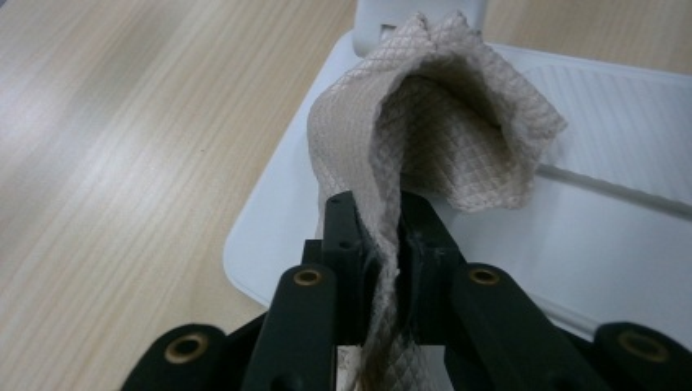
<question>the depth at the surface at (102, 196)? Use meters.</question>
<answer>0.184 m, roughly.</answer>
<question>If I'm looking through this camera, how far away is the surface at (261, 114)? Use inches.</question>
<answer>Somewhere near 6.9 in.</answer>
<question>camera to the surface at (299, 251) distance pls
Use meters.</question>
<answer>Roughly 0.126 m from the viewpoint.</answer>
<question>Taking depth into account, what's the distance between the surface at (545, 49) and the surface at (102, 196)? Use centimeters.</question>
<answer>Looks like 22.2 cm.</answer>
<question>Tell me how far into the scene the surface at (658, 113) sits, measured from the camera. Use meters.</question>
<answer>0.102 m from the camera.</answer>
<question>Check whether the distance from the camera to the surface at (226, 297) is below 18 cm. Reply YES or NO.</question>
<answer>YES.</answer>
